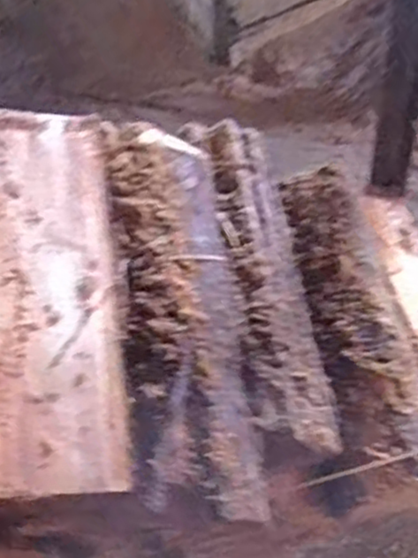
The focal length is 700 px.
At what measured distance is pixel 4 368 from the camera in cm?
66.7

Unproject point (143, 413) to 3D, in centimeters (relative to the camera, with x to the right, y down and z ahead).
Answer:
(-6.4, 13.2, 67.3)

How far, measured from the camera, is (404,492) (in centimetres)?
77.0

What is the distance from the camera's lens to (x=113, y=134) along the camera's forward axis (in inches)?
35.18

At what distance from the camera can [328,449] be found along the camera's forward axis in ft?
2.42

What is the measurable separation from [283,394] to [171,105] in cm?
150.8

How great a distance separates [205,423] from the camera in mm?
683

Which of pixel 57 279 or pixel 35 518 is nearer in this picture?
pixel 35 518

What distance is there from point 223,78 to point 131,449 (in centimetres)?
172.2

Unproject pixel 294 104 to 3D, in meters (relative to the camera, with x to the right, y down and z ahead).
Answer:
(0.258, -0.504, 2.198)

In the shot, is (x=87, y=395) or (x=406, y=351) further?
(x=406, y=351)

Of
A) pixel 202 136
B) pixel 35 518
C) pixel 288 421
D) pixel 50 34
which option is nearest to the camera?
pixel 35 518

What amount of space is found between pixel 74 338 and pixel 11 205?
0.18m

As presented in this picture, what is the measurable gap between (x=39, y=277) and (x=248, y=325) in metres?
0.23

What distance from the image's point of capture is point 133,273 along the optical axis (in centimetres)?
77.4

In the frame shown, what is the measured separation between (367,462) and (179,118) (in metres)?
1.50

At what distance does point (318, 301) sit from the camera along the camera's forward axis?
91.0 centimetres

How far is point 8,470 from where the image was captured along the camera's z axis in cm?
60.6

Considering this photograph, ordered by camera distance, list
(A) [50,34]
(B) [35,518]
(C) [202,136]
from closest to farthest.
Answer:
(B) [35,518]
(C) [202,136]
(A) [50,34]

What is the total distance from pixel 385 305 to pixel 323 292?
0.301 ft

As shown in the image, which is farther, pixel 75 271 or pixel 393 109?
pixel 393 109

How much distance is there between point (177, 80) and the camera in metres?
2.22

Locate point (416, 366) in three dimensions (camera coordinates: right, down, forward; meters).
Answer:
(0.271, 0.114, 0.894)
